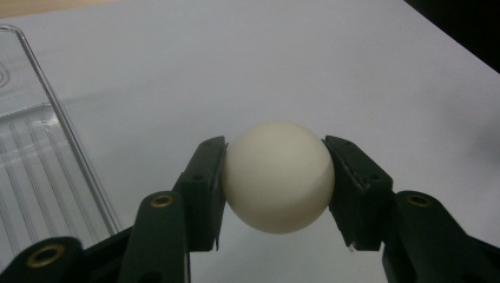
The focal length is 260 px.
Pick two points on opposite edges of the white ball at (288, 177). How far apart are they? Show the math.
Real size ≈ 3.7 cm
Endpoints: (223, 177), (334, 177)
Apparent size = 334 − 223 = 111 px
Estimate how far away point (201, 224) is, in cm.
7.3
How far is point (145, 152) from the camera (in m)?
0.216
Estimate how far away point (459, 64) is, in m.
0.401
